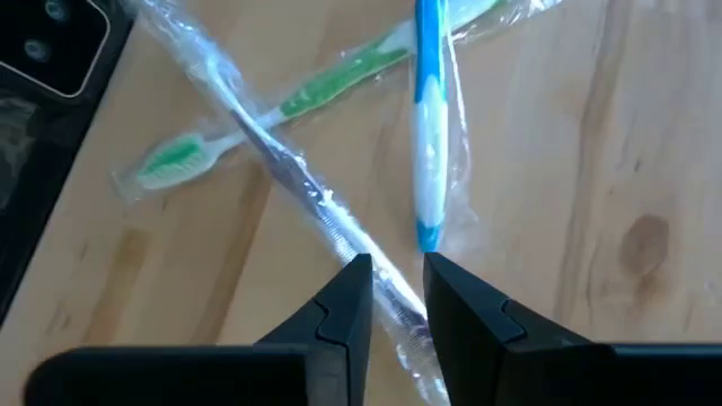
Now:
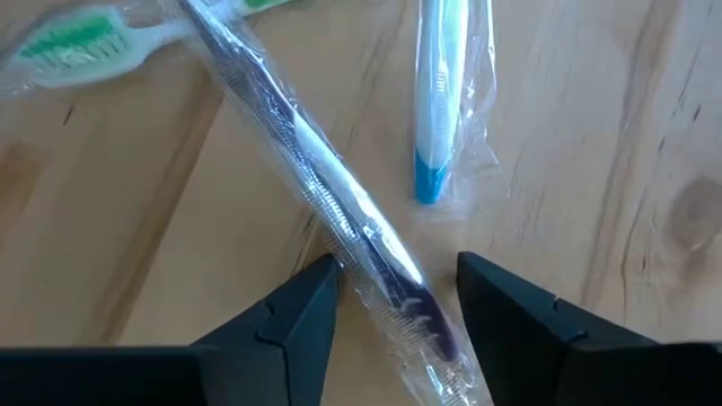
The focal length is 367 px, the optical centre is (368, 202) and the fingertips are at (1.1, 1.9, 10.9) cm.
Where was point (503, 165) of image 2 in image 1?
[483, 220]
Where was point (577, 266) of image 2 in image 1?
[550, 294]
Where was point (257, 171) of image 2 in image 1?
[301, 238]
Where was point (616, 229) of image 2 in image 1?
[579, 263]
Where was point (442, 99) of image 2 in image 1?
[433, 175]
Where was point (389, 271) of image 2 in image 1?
[400, 306]
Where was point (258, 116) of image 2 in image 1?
[299, 199]
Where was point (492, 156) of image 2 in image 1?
[474, 216]
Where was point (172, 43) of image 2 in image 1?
[232, 147]
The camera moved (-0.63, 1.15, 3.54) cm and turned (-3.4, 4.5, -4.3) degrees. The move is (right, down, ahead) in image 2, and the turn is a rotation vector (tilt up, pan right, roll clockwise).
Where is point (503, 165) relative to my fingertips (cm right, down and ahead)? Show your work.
Match in image 1: (483, 220)
Lens distortion: small
Without the rotation = (483, 220) rotated by (3.4, -4.5, 4.3) degrees = (451, 205)
Disparity in x = 451 - 503 = -52 px
Pixels from centre = 451 - 368 = 83 px
Depth = (focal length * move right - pixels from centre * move ahead) / disparity = (367 * (-0.63) - 83 * 3.54) / (-52) = (-231.21 - 293.82) / (-52) = -525.03 / (-52) = 10.1 cm
Right of the camera = (x - centre x) * depth / focal length = (503 - 368) * 10.1 / 367 = 3.7 cm
Down from the camera = (y - centre y) * depth / focal length = (165 - 202) * 10.1 / 367 = -1.0 cm
From the fingertips = (right, down, depth) - fingertips = (3.7, -1.0, 10.1) - (1.1, 1.9, 10.9) = (2.6, -2.9, -0.8) cm
Would closing now pinch that exact spot? no
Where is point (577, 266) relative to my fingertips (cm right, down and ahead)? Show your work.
Match in image 1: (550, 294)
Lens distortion: small
Without the rotation = (550, 294) rotated by (3.4, -4.5, 4.3) degrees = (507, 280)
Disparity in x = 507 - 577 = -70 px
Pixels from centre = 507 - 368 = 139 px
Depth = (focal length * move right - pixels from centre * move ahead) / disparity = (367 * (-0.63) - 139 * 3.54) / (-70) = (-231.21 - 492.06) / (-70) = -723.27 / (-70) = 10.3 cm
Right of the camera = (x - centre x) * depth / focal length = (577 - 368) * 10.3 / 367 = 5.9 cm
Down from the camera = (y - centre y) * depth / focal length = (266 - 202) * 10.3 / 367 = 1.8 cm
From the fingertips = (right, down, depth) - fingertips = (5.9, 1.8, 10.3) - (1.1, 1.9, 10.9) = (4.8, -0.1, -0.6) cm
Would closing now pinch that exact spot? maybe
